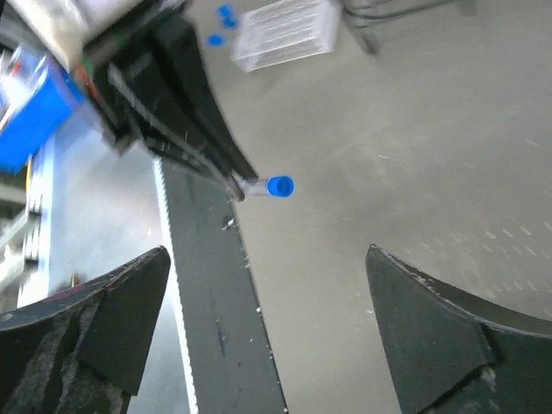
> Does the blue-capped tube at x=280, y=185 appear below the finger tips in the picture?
no
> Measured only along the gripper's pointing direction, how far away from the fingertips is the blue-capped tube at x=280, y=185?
5.8 cm
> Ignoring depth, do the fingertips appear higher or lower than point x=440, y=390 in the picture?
higher
